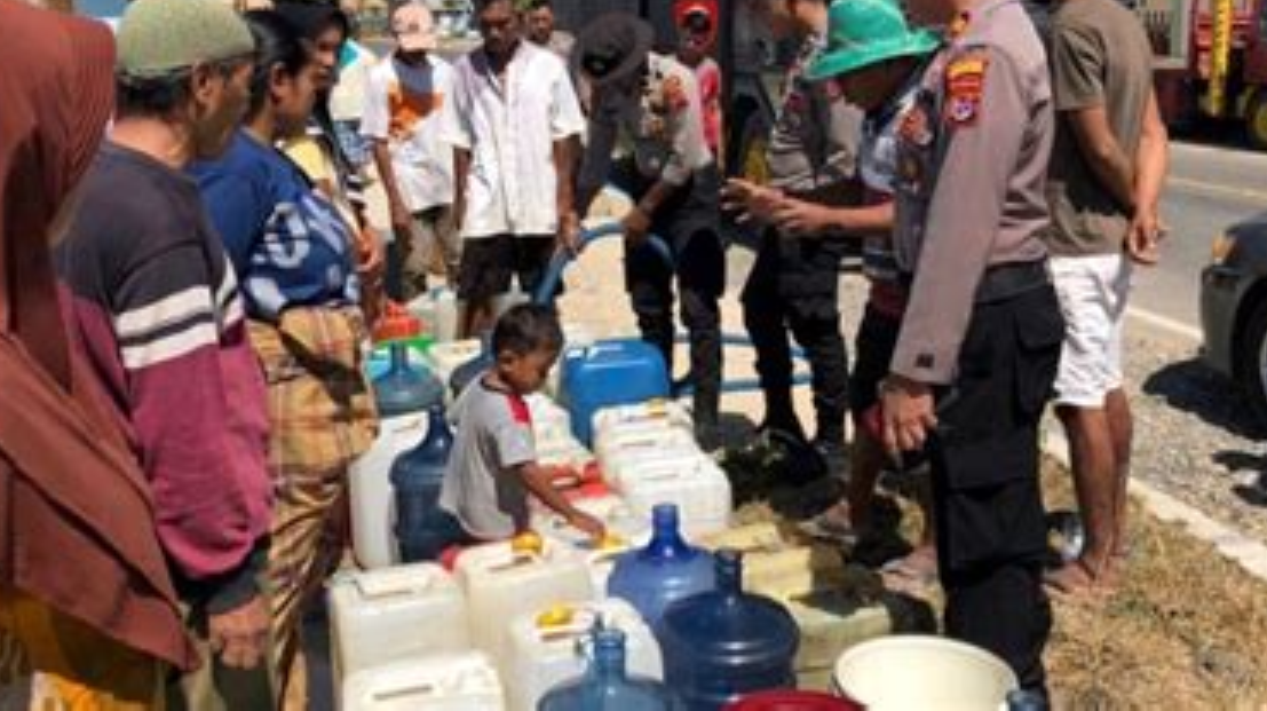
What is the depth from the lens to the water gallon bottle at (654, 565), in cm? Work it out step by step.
Edges: (677, 507), (608, 595)
Real size across the view: about 26.4 cm
Apparent size = sqrt((677 - 608)^2 + (595 - 507)^2) = 112 px
Focal length: about 1320 px
Depth = focal length * real size / apparent size = 1320 * 26.4 / 112 = 311.1 cm
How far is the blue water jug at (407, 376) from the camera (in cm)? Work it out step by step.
Edges: (405, 342), (405, 414)
Real size across the view: about 25.9 cm
Apparent size = 414 - 342 = 72 px
Depth = focal length * real size / apparent size = 1320 * 25.9 / 72 = 474.8 cm
